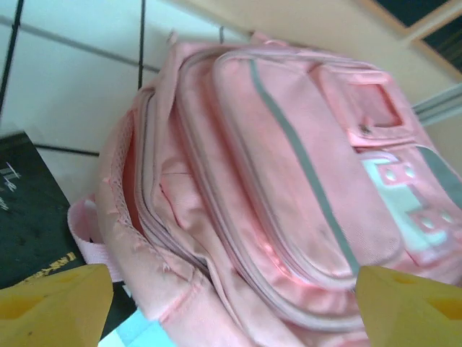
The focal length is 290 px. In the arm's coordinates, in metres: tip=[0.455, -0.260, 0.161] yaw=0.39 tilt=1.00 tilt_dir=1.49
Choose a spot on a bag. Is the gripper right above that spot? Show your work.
Bag: pixel (289, 181)
Going straight down, the gripper lands at: (149, 283)
Offset right in the picture ≈ 0.094 m
Offset up in the picture ≈ 0.073 m
Picture right, in the arm's axes = (cos(yaw), sin(yaw)) = (cos(0.39), sin(0.39)) = (0.925, 0.380)
Picture up, in the arm's axes = (-sin(yaw), cos(yaw)) = (-0.380, 0.925)
Move = offset right × picture right + offset up × picture up = 0.094 × (0.925, 0.380) + 0.073 × (-0.380, 0.925) = (0.059, 0.103) m
Goal = tip + move = (0.455, -0.260) + (0.059, 0.103) = (0.514, -0.157) m
Distance to move = √(0.059² + 0.103²) = 0.119 m
Lined up (within 0.02 m)? 0.119 ≥ 0.02, so no
